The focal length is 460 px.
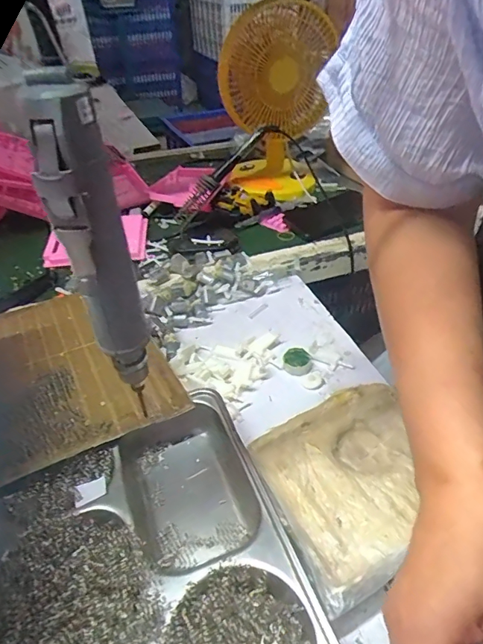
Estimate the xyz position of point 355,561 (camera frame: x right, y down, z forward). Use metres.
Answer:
(0.087, 0.183, 0.355)

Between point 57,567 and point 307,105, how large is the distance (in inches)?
31.92

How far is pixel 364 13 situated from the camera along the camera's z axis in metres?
0.263

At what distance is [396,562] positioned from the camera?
13.76 inches

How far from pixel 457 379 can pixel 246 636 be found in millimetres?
217

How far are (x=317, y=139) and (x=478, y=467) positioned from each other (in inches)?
38.01

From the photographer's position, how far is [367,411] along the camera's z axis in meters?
0.472

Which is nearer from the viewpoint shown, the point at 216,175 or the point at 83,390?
the point at 83,390

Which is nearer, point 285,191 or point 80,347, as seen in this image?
point 80,347

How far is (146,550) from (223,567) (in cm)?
6.1

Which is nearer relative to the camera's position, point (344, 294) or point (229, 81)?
point (229, 81)

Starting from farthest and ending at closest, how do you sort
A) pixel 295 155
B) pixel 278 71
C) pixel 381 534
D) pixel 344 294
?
pixel 344 294, pixel 295 155, pixel 278 71, pixel 381 534

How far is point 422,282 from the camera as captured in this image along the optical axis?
32.7cm

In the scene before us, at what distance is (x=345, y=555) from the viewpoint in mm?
359

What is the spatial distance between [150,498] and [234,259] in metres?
0.387

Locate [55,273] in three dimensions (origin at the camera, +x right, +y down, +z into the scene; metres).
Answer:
(-0.292, -0.077, 0.728)

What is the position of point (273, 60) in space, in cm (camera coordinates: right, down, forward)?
(5.7, -45.7, 81.2)

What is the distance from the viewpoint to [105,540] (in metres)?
0.359

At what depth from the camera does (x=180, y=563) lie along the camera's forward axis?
380 mm

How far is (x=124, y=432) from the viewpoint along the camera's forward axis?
0.431 m

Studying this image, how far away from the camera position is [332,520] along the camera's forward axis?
38.2cm

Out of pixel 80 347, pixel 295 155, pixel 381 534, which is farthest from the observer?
pixel 295 155

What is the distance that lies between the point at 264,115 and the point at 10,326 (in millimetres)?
560
